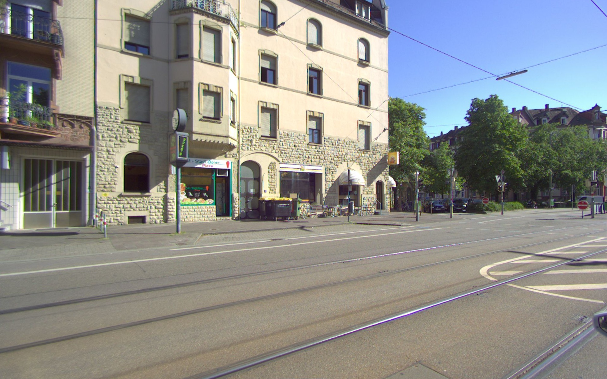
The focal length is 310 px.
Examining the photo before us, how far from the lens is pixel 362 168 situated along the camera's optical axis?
25.4 meters

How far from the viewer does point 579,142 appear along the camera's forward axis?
157 ft

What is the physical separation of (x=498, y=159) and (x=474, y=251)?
33759 mm

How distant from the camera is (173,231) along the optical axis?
12933 mm

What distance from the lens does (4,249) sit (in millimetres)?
9296

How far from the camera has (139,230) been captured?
13.2 meters

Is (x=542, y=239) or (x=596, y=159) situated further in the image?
(x=596, y=159)

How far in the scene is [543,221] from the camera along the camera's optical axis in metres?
18.0

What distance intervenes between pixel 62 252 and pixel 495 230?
16.2 meters

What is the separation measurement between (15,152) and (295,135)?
1456 cm

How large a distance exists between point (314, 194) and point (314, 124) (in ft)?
16.4

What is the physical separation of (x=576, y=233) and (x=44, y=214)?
22.3 m

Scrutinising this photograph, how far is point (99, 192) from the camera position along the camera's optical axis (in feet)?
49.6

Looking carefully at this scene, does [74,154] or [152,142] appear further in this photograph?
[152,142]

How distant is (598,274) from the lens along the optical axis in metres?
5.79

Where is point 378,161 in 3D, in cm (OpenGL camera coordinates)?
(620, 245, -2648)

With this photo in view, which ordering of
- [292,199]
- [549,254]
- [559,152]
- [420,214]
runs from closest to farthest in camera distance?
1. [549,254]
2. [292,199]
3. [420,214]
4. [559,152]

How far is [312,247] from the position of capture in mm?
9555

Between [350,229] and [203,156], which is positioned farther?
[203,156]

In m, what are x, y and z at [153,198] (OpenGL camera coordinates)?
(-8.04, -0.32, -16.46)

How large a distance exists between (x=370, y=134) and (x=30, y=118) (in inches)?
847

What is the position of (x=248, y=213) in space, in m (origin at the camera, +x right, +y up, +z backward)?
(-3.65, -1.37, -19.87)

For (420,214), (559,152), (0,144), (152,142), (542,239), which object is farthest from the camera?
(559,152)
